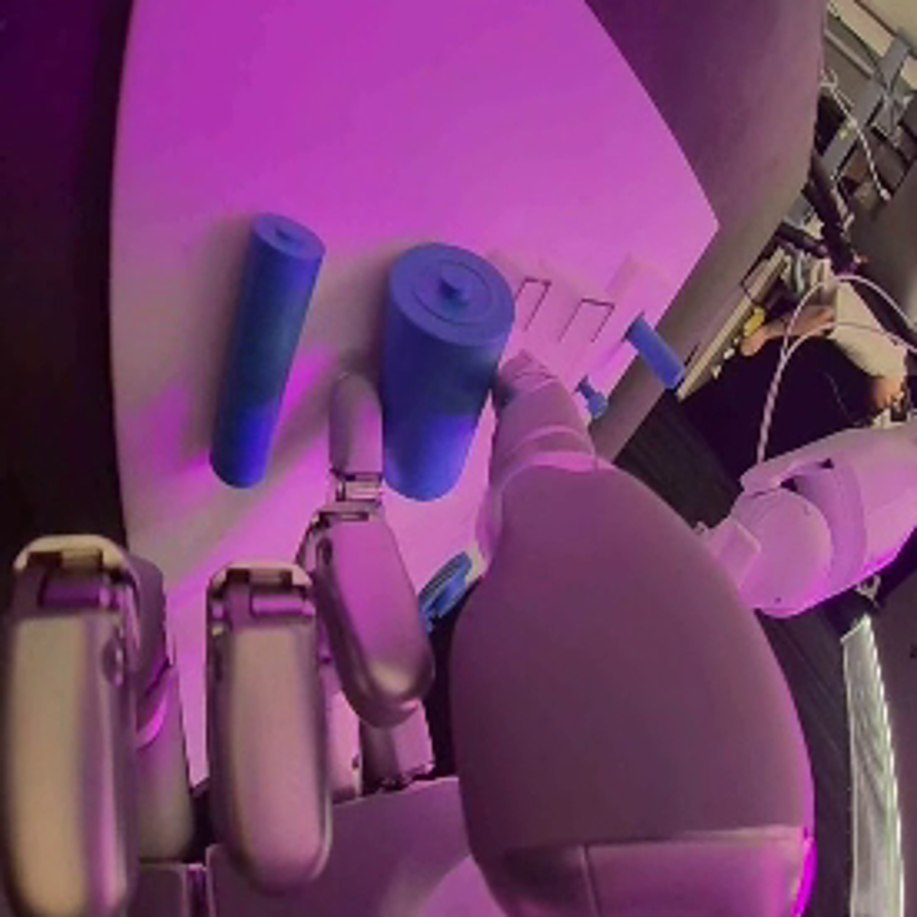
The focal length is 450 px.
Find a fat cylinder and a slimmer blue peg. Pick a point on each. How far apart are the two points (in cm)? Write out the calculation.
Fat cylinder: at (443, 373), depth ≈ 11.1 cm
Slimmer blue peg: at (260, 350), depth ≈ 7.9 cm
Gap in the image plane ≈ 3.6 cm
Depth gap = 11.1 − 7.9 = 3.2 cm
Straight-line distance = √(gap in the image plane² + depth gap²) = √(3.6² + 3.2²) = 4.8 cm
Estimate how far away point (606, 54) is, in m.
0.10
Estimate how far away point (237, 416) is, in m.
0.09
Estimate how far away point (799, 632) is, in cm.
203.9
